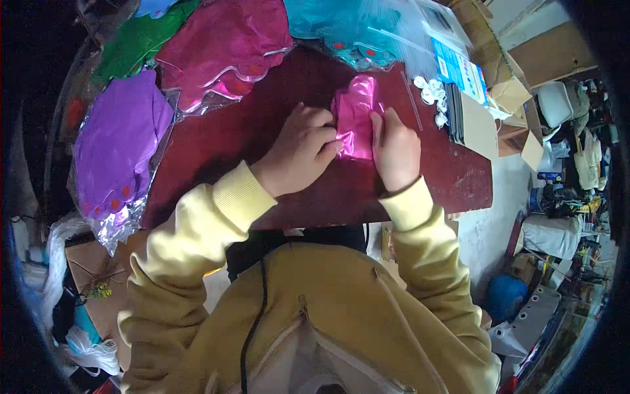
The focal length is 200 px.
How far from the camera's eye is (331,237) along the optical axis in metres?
0.319

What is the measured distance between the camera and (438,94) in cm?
29.7

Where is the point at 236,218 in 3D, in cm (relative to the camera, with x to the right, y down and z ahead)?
(-8.5, 2.5, 20.0)

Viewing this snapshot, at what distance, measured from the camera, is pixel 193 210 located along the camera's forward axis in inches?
7.05

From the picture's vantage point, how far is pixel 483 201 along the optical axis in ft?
1.119

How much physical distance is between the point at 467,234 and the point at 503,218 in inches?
22.85

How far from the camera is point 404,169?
235mm

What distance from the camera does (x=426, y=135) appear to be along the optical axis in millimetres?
311

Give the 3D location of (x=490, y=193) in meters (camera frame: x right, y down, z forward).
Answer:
(0.418, -0.003, 0.350)

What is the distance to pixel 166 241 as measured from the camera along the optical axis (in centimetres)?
16.3

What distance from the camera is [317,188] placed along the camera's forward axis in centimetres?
30.3

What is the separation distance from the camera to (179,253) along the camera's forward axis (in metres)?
0.166

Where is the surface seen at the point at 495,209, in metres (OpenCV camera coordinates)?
(1.386, 0.114, 1.102)
